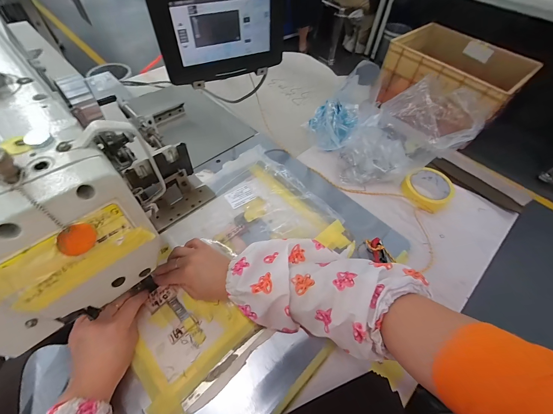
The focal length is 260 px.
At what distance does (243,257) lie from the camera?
352 mm

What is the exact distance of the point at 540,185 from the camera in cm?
174.2

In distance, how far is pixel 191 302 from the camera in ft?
1.251

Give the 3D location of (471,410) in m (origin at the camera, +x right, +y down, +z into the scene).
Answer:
(0.156, 0.163, 0.206)

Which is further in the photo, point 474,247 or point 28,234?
point 474,247

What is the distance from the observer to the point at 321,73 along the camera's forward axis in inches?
31.43

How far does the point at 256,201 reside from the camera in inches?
19.49

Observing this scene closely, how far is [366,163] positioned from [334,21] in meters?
2.413

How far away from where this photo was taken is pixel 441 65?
5.761 feet

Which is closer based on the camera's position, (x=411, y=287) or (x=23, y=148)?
(x=23, y=148)

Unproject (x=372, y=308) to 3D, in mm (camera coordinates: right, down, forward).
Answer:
(109, 115, 292)

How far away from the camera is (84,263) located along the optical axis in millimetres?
215

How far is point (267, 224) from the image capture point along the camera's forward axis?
1.542 ft

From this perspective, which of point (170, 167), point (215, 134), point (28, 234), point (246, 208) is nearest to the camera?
point (28, 234)

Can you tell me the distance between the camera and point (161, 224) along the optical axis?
1.484 feet

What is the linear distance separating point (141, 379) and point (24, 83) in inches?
13.89

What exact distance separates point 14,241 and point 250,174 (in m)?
0.395

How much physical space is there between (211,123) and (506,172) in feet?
7.704

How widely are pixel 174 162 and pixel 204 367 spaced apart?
0.313 meters

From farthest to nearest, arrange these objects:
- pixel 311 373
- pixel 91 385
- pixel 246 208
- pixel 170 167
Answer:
pixel 246 208 > pixel 170 167 > pixel 311 373 > pixel 91 385

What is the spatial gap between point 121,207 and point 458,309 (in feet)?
1.612

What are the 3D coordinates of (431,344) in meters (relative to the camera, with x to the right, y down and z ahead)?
(0.153, 0.135, 0.254)

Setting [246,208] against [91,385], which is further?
[246,208]
